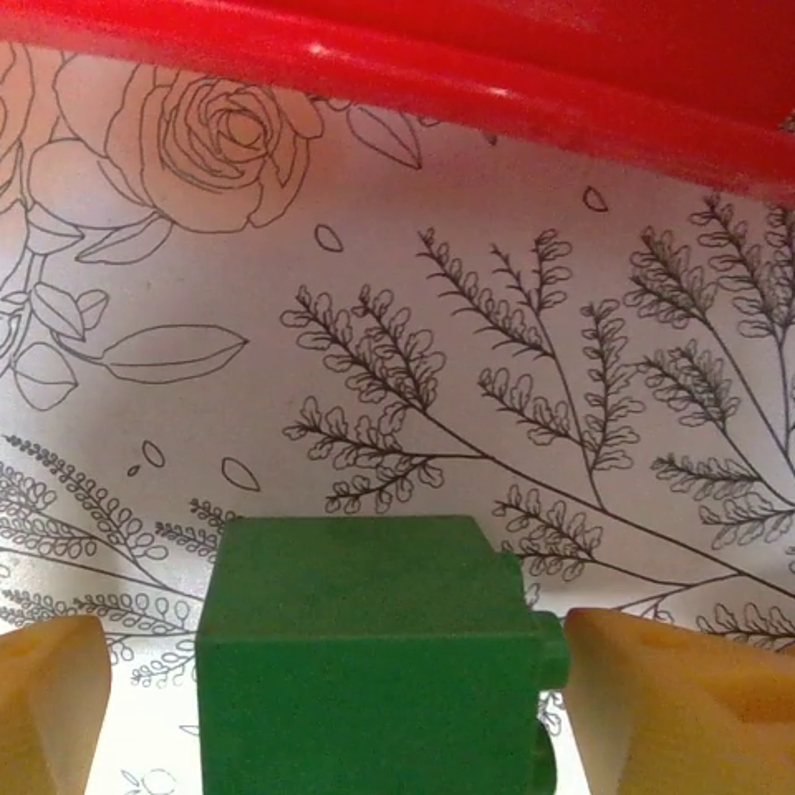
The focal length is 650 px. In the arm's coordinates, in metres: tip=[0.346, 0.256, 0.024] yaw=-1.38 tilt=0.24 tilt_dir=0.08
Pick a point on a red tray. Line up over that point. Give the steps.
Red tray: pixel (340, 50)
Where the gripper would land: (336, 643)
Gap right in the picture ≈ 0.000 m
Gap up in the picture ≈ 0.071 m
Picture right, in the arm's axes = (cos(yaw), sin(yaw)) = (cos(-1.38), sin(-1.38)) = (0.190, -0.982)
Picture up, in the arm's axes = (-sin(yaw), cos(yaw)) = (0.982, 0.190)
Move = gap right × picture right + gap up × picture up = 0.000 × (0.190, -0.982) + 0.071 × (0.982, 0.190) = (0.070, 0.013) m
New position = tip + move = (0.346, 0.256) + (0.070, 0.013) = (0.416, 0.269) m
Length of the move = √(0.070² + 0.013²) = 0.071 m
Lined up already (within 0.02 m)? 0.071 ≥ 0.02, so no
